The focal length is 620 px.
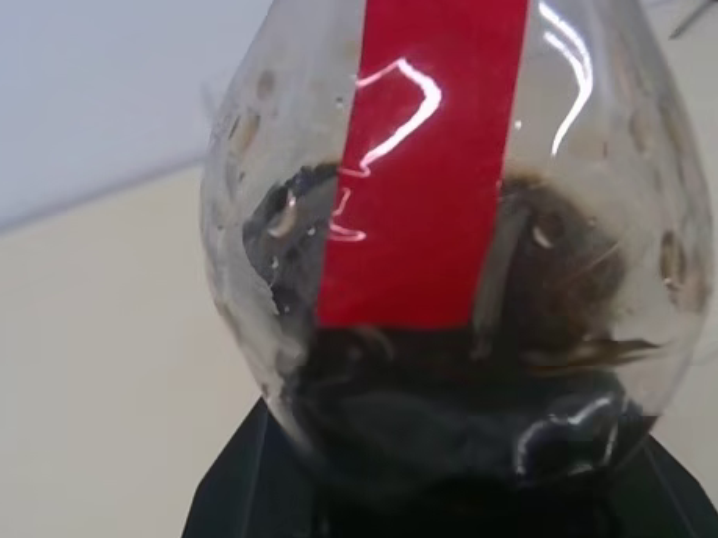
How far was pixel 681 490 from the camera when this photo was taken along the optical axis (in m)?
0.069

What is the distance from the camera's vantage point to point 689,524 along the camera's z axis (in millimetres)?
64

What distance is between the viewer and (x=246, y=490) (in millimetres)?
66

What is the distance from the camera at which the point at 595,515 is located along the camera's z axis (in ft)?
0.217

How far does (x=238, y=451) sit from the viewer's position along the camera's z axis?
7.1cm

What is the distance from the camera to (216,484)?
0.220 ft

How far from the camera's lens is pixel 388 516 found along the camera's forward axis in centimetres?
6.3

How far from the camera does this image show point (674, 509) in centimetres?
6.6
